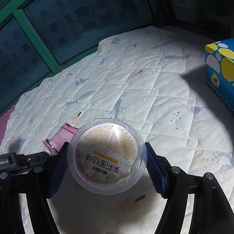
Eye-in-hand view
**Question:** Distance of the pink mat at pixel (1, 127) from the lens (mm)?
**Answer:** 463 mm

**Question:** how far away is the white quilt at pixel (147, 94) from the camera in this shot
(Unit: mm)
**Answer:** 246 mm

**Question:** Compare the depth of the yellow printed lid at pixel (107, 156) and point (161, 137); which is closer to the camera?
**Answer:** the yellow printed lid at pixel (107, 156)

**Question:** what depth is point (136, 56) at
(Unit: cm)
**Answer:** 35.5 cm

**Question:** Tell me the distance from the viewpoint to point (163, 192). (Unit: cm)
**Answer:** 6.3 cm

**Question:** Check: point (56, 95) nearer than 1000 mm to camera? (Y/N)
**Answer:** Y

